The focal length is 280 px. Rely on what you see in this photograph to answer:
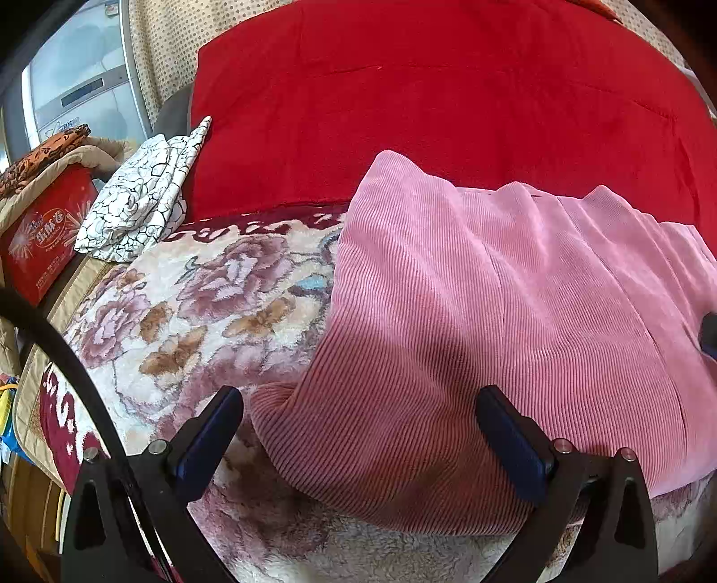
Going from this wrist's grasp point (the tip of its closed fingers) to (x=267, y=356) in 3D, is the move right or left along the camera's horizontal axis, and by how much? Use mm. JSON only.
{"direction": "left", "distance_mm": 56}

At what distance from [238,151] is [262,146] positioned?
0.06 metres

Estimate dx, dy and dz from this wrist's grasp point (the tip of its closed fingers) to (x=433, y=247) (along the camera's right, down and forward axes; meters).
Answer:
(0.046, -0.071, 0.028)

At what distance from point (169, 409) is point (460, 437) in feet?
0.60

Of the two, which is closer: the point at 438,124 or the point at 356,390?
the point at 356,390

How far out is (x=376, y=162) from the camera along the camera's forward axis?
21.8cm

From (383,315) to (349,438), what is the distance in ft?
0.17

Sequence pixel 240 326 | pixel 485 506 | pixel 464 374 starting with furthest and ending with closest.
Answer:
pixel 240 326, pixel 464 374, pixel 485 506

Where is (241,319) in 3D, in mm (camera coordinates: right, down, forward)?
(-91, 9, 203)

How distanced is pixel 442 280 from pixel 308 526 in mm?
138

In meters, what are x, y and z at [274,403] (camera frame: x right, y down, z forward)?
(-0.030, 0.035, 0.094)

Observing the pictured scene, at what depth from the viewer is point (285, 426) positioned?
9.0 centimetres

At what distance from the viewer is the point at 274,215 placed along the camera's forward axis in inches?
14.38

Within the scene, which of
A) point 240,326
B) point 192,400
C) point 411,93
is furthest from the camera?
point 411,93

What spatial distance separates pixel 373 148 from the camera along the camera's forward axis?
34.7 centimetres

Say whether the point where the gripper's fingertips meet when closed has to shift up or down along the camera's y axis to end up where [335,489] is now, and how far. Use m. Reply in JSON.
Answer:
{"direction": "down", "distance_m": 0.031}

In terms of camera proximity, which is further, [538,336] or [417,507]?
[538,336]

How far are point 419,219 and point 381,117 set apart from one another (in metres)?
0.27

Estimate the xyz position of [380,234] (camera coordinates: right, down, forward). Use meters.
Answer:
(0.014, -0.043, 0.158)

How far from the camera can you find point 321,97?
35.1cm

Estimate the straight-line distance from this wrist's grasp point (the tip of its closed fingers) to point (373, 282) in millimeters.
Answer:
48

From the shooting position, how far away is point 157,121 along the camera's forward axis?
587 millimetres

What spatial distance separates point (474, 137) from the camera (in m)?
0.30

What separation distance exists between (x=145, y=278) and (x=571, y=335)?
45.8 cm

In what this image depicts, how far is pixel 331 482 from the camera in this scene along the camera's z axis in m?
0.08

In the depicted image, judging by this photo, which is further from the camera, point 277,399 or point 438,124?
point 438,124

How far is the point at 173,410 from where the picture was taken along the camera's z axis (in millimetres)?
150
